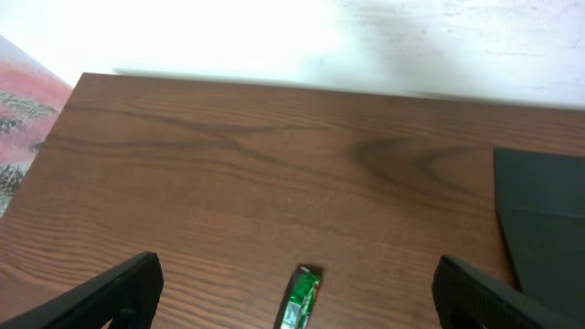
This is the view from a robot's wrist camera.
I need to know whether the green packet seen at (297, 304) is less than 400 mm from the hand's fingertips. Write 1 for yes and 0 for no.
1
